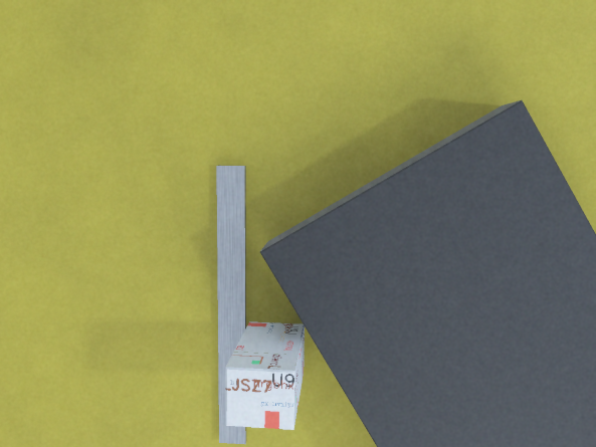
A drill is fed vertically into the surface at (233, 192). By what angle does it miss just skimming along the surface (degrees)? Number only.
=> 90
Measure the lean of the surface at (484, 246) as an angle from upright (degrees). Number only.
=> 90
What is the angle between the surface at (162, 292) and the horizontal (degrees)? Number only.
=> 0
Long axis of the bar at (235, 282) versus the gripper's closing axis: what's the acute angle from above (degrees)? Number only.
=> 89
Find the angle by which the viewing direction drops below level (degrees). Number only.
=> 82
